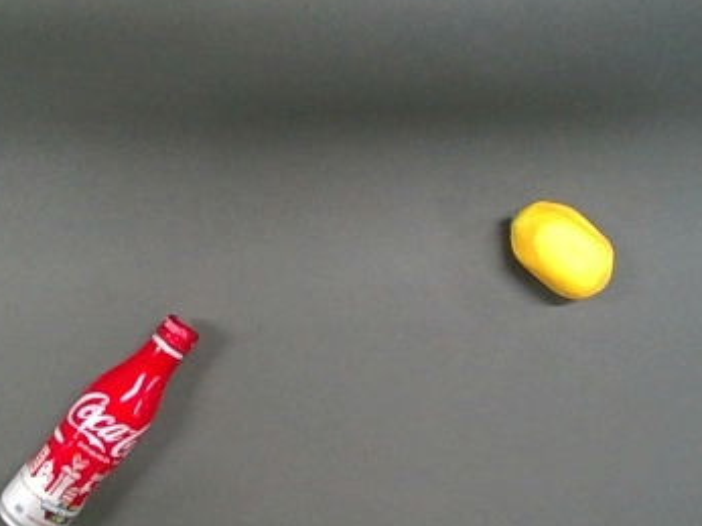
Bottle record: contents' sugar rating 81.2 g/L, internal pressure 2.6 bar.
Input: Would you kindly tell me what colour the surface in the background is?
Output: The background surface is grey.
Input: From this vantage point, how far off is the bottle located at 94,431? Answer in a sentence.
Output: I'd say 53.9 cm.
Input: How far is the surface at 425,413 from me, looking through this camera? Answer in a sentence.
Output: That's 60.5 cm.
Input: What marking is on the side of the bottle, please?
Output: White cursive brand lettering and drawings
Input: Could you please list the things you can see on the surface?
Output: I can see a Coca-Cola bottle and a yellow, rounded fruit-like object.
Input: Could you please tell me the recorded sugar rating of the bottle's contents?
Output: The recorded sugar rating is 81.2 g/L.
